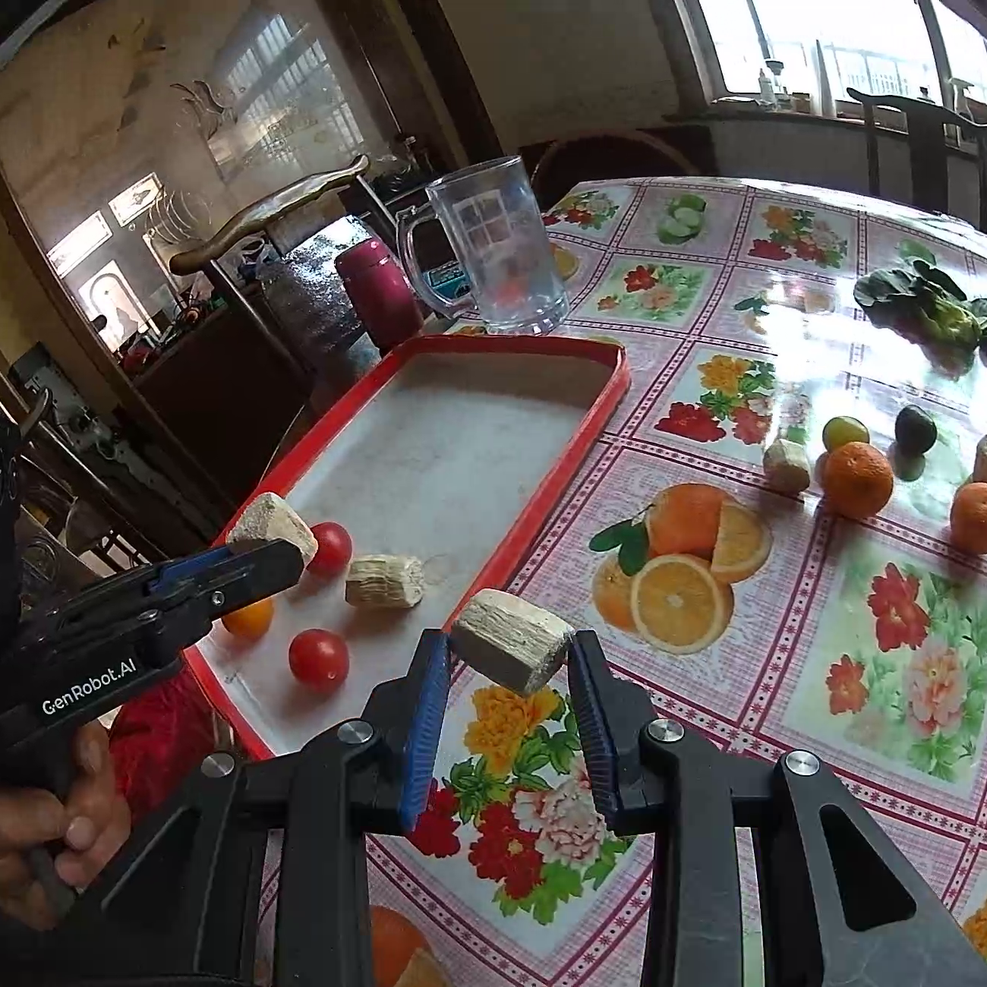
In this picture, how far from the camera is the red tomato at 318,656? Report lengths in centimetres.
20.0
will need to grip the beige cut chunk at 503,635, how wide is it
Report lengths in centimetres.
2.9
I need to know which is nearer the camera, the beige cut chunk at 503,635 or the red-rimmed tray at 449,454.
beige cut chunk
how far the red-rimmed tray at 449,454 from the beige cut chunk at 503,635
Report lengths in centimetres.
20.4
